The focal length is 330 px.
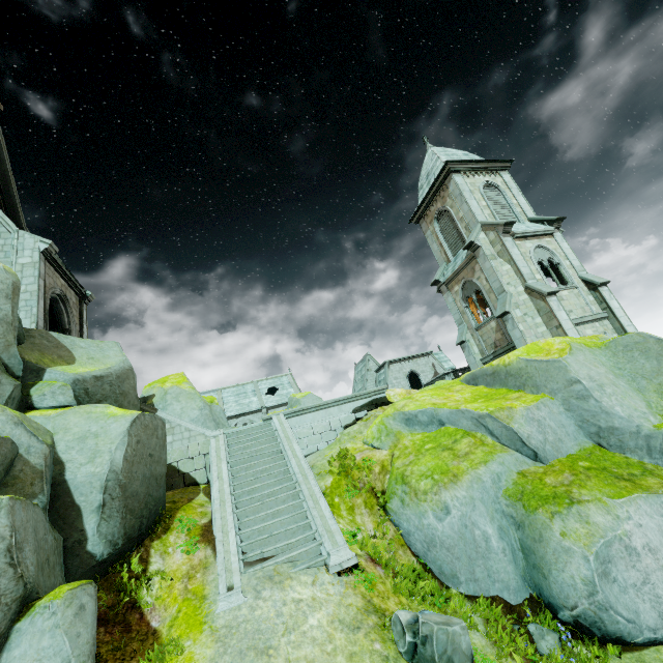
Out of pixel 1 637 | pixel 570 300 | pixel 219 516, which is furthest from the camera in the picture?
pixel 570 300

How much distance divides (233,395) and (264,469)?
4381cm

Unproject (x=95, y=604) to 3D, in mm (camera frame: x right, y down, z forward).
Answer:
(-4032, 4670, 5672)

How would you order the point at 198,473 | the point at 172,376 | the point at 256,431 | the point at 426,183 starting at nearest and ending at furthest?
1. the point at 198,473
2. the point at 256,431
3. the point at 172,376
4. the point at 426,183

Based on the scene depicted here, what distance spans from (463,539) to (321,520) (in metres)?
3.71

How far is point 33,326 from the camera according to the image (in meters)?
12.6

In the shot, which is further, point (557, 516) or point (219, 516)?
point (219, 516)

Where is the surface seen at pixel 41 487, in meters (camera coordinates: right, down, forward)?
(-5.70, 3.07, 6.53)

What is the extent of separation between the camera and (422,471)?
10.1 metres

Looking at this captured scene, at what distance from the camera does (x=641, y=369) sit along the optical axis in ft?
33.9

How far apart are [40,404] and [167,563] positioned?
5256 millimetres

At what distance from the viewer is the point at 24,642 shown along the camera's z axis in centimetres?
488

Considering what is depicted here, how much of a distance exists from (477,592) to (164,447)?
9359 millimetres

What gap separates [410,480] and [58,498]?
347 inches

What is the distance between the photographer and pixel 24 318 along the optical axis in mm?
12641

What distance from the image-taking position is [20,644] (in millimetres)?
4859

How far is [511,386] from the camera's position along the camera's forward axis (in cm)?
1269

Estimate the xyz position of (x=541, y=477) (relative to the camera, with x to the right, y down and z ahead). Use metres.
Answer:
(5.79, 4.02, 9.15)

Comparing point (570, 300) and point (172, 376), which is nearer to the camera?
point (570, 300)

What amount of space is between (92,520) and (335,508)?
250 inches

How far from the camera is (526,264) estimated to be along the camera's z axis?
1908 cm

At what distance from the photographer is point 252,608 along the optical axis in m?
6.96
